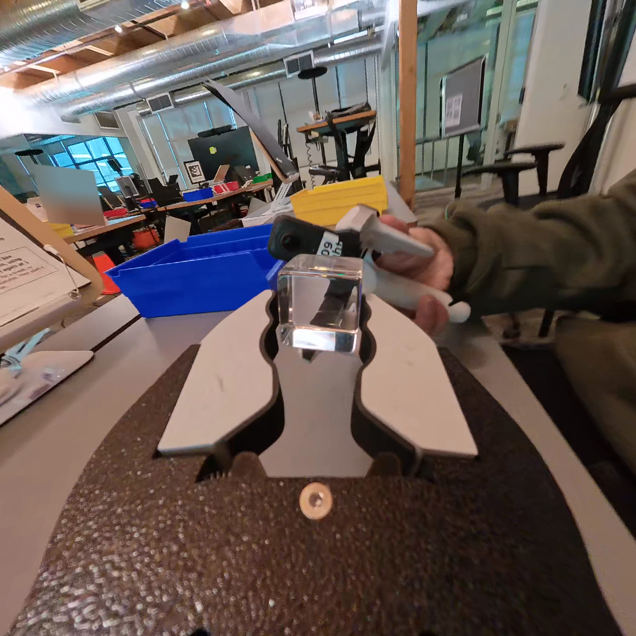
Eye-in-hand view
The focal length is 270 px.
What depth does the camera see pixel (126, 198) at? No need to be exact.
Approximately 446 cm.
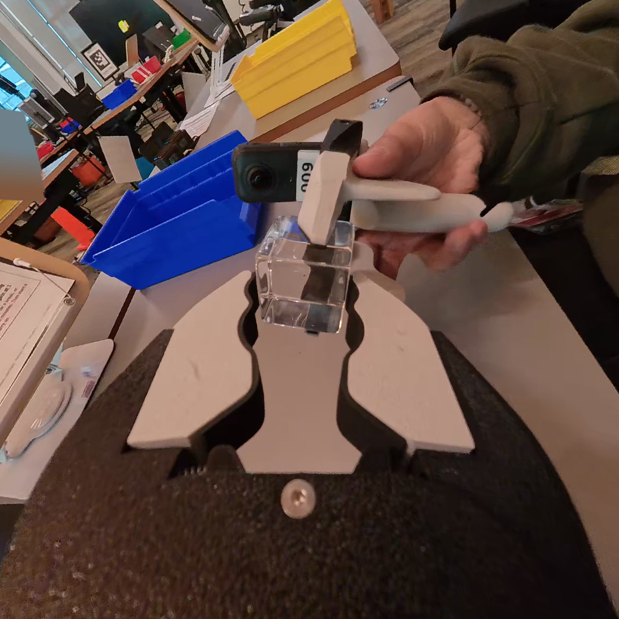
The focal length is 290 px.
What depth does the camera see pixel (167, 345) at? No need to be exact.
Approximately 8 cm.
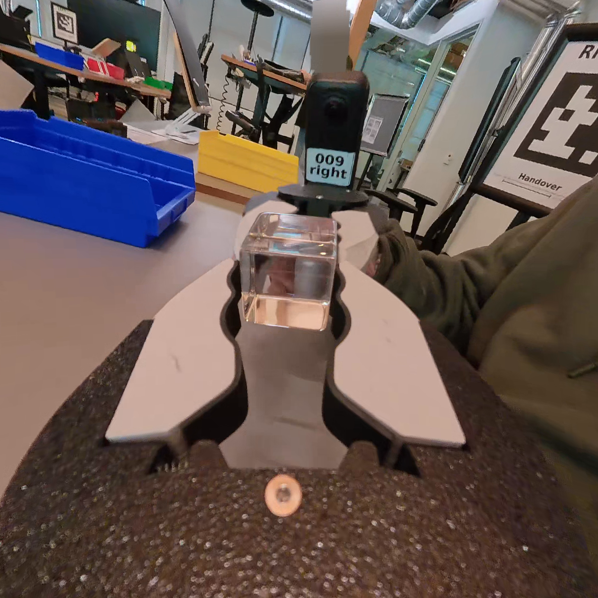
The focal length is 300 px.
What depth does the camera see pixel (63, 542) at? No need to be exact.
Approximately 4 cm.
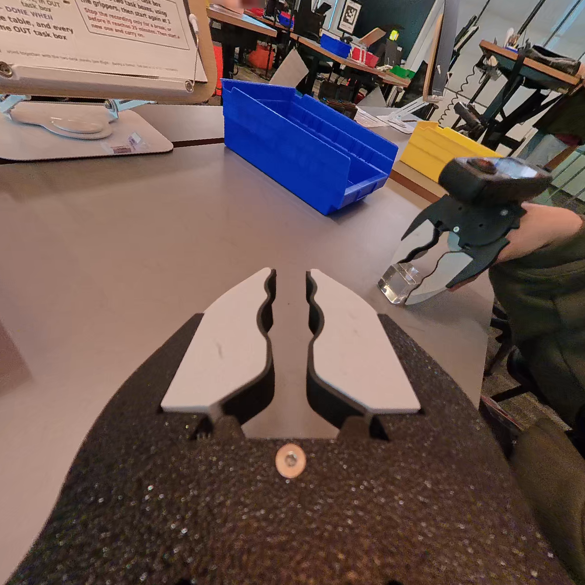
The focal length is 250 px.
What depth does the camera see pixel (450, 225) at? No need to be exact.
Approximately 28 cm.
